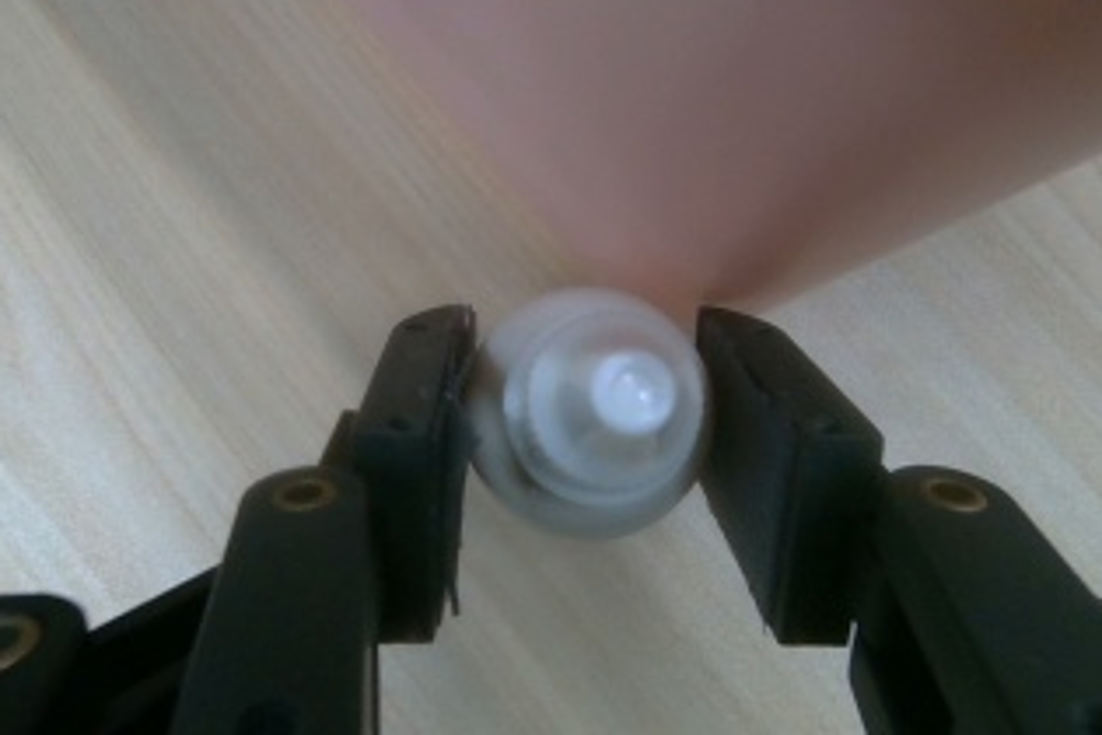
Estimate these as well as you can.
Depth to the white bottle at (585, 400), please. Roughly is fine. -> 8 centimetres
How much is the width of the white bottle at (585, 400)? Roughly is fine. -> 3 centimetres
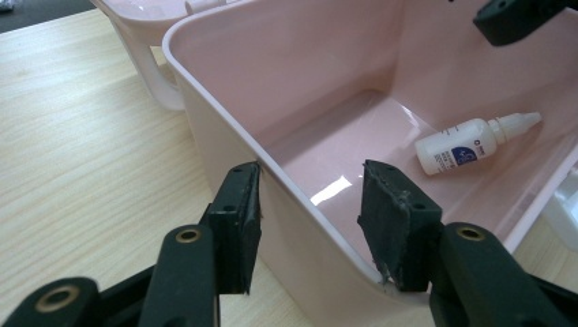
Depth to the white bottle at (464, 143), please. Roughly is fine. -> 22 centimetres
